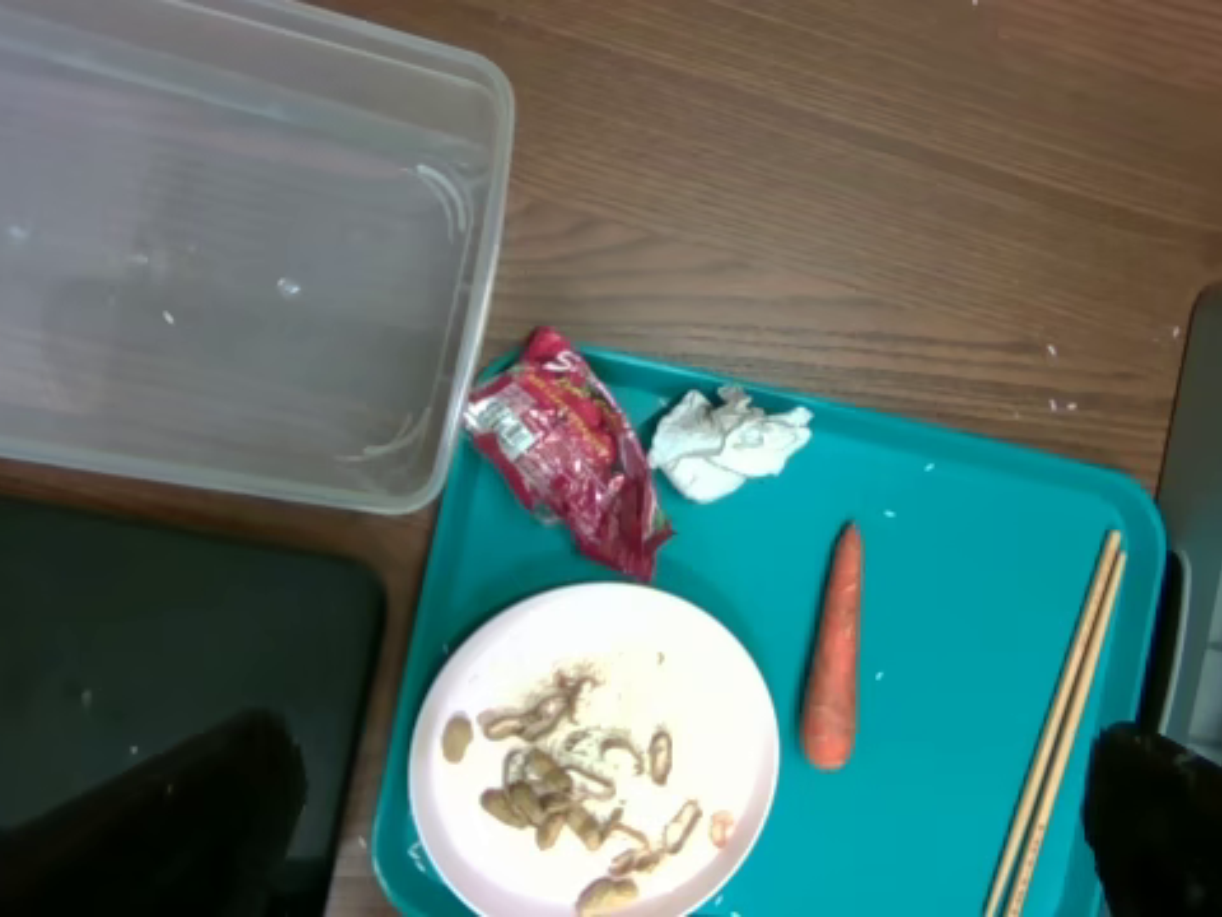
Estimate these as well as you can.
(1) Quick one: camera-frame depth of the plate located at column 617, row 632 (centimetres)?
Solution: 42.8cm
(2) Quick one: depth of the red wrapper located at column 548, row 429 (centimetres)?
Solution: 40.7cm
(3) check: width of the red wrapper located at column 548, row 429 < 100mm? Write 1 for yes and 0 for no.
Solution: 1
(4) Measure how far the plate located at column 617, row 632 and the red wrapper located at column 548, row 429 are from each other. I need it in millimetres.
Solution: 111mm
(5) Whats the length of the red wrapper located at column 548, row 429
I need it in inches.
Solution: 4.7in
